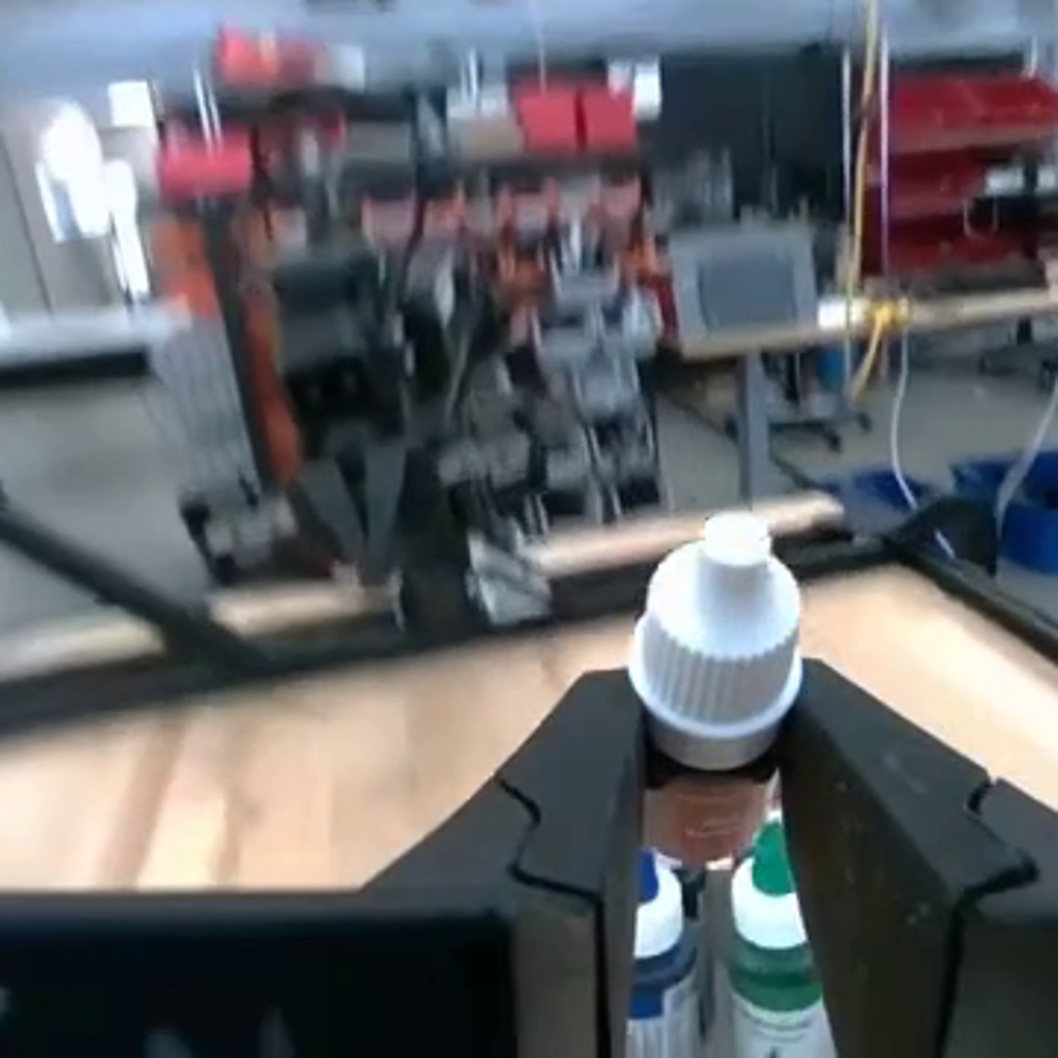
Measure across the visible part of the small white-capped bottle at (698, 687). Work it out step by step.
Physical size ≈ 1.6 cm
Opposite edges: (639, 690), (801, 684)
Size in pixels = sqrt((801 - 639)^2 + (690 - 684)^2) = 162 px
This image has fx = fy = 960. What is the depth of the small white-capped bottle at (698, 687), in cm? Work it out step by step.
Distance from the camera = focal length * physical size / size in pixels = 960 * 1.6 / 162 = 9.5 cm
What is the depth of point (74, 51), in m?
4.06
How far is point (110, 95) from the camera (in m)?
4.13
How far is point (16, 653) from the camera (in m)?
0.69
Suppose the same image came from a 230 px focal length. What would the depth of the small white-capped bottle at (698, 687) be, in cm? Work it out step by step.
Distance from the camera = focal length * physical size / size in pixels = 230 * 1.6 / 162 = 2.3 cm
